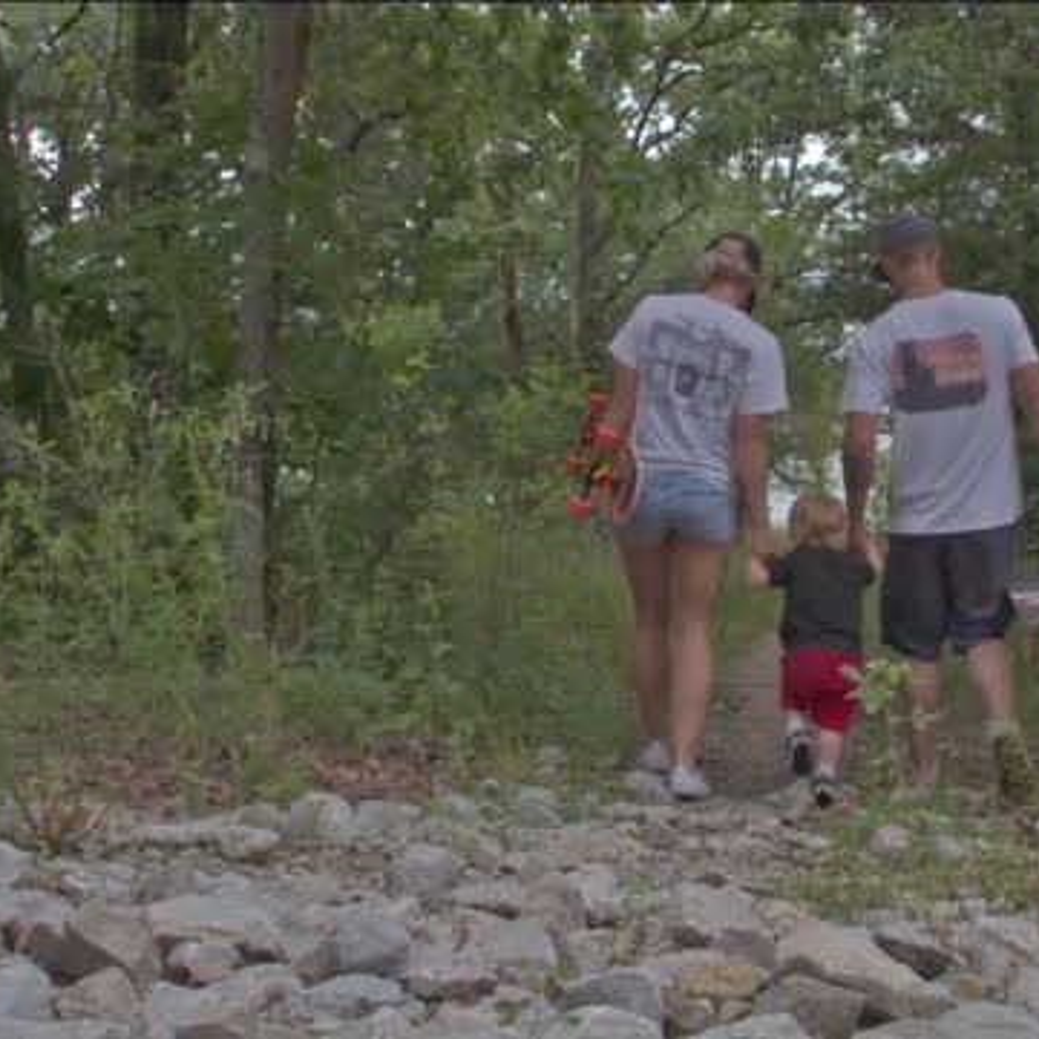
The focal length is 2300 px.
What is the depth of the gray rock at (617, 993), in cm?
373.2
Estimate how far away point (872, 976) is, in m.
3.91
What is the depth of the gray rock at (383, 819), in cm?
569.1
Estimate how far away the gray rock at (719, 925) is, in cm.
430.1
